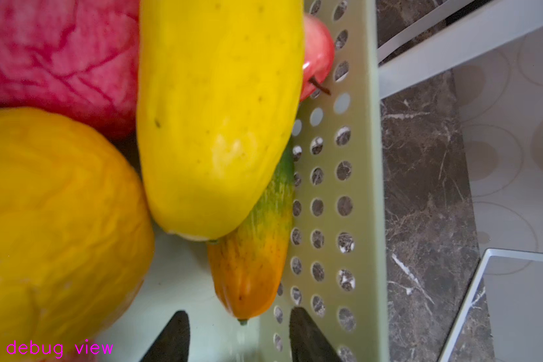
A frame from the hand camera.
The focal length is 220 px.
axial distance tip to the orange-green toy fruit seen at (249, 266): 0.6 in
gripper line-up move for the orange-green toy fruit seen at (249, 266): 0.2 in to the right, then 0.5 in up
